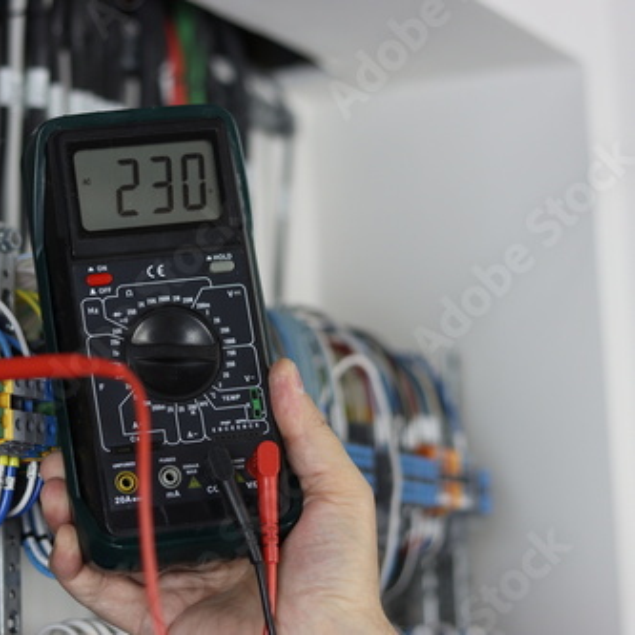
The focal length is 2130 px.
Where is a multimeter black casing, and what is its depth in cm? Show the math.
Position in the image: (153, 334)
Edge pixels: (130, 113), (180, 559)
Apparent size = √((180 - 130)² + (559 - 113)²) = 449 px
True size ≈ 20.3 cm
Depth = focal length × true size / apparent size = 2130 × 20.3 / 449 = 96.3 cm
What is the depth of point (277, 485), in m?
0.954
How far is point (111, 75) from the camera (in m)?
1.304
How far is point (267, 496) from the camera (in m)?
0.936
